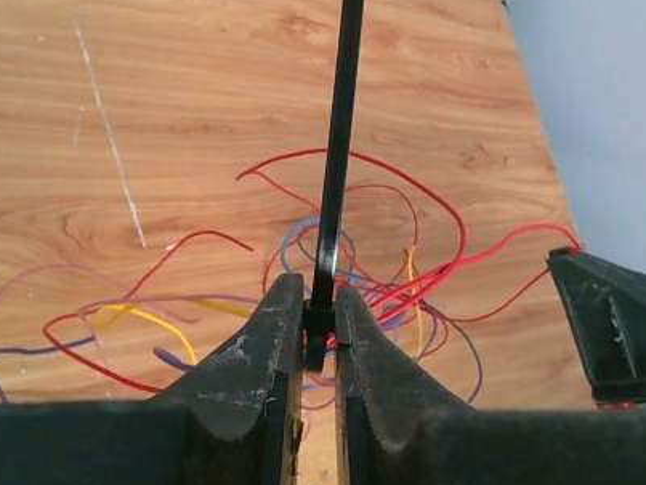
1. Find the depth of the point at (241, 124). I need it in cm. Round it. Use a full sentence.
In this image, the depth of the point at (241, 124) is roughly 49 cm.
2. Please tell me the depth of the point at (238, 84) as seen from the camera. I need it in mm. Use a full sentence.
The estimated depth of the point at (238, 84) from the camera is 500 mm.
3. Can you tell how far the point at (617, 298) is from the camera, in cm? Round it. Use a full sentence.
The point at (617, 298) lies at roughly 33 cm from the camera.
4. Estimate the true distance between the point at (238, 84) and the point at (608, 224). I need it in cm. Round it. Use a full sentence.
Going straight from the point at (238, 84) to the point at (608, 224) covers 53 cm.
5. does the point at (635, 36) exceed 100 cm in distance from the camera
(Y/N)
N
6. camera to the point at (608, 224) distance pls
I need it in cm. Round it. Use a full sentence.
In this image, the depth of the point at (608, 224) is roughly 80 cm.
